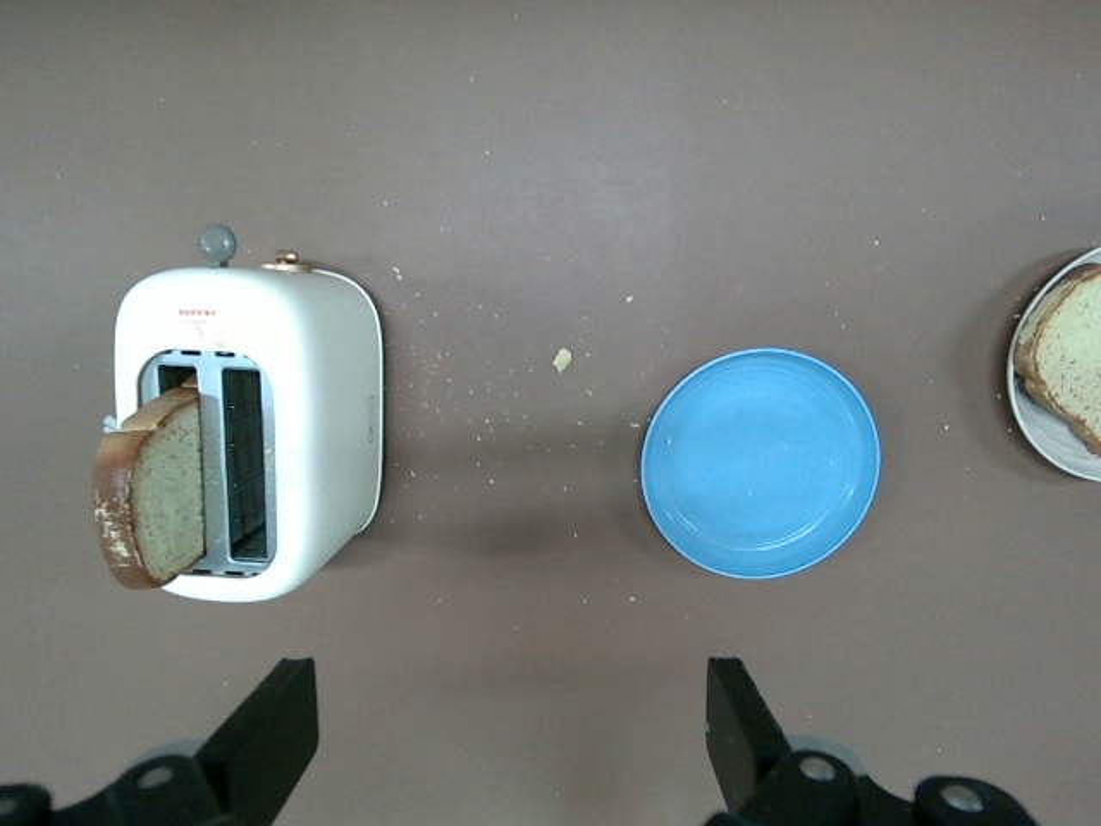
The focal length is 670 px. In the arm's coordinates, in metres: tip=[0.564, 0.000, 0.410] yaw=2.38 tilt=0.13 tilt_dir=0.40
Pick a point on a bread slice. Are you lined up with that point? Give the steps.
Bread slice: pixel (150, 523)
Going straight down, the gripper lands at: (570, 390)
Error right in the image ≈ -0.234 m
Error up in the image ≈ -0.038 m
Image right, in the arm's axes = (cos(yaw), sin(yaw)) = (cos(2.38), sin(2.38)) = (-0.724, 0.690)
Image up, in the arm's axes = (-sin(yaw), cos(yaw)) = (-0.690, -0.724)
Move = error right × image right + error up × image up = -0.234 × (-0.724, 0.690) + (-0.038) × (-0.690, -0.724) = (0.196, -0.134) m
New position = tip + move = (0.564, 0.000) + (0.196, -0.134) = (0.760, -0.134) m
Length of the move = √(0.196² + (-0.134)²) = 0.237 m
Lined up (within 0.02 m)? 0.237 ≥ 0.02, so no
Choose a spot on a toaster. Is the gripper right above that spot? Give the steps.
Toaster: pixel (277, 339)
Going straight down, the gripper lands at: (570, 390)
Error right in the image ≈ -0.175 m
Error up in the image ≈ 0.061 m
Image right, in the arm's axes = (cos(yaw), sin(yaw)) = (cos(2.38), sin(2.38)) = (-0.724, 0.690)
Image up, in the arm's axes = (-sin(yaw), cos(yaw)) = (-0.690, -0.724)
Move = error right × image right + error up × image up = -0.175 × (-0.724, 0.690) + 0.061 × (-0.690, -0.724) = (0.085, -0.165) m
New position = tip + move = (0.564, 0.000) + (0.085, -0.165) = (0.649, -0.165) m
Length of the move = √(0.085² + (-0.165)²) = 0.186 m
Lined up (within 0.02 m)? 0.186 ≥ 0.02, so no
